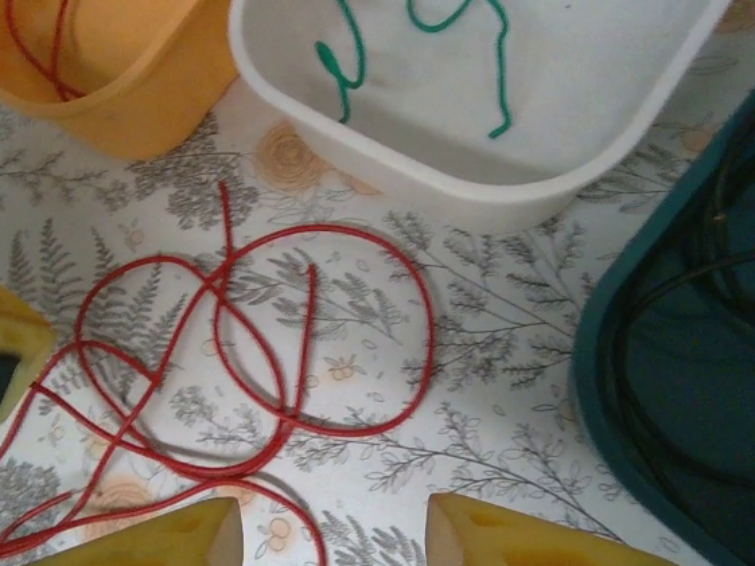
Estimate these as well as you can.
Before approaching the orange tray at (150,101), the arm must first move 3 inches left and 2 inches up.
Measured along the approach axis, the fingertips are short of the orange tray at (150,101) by 7 inches.
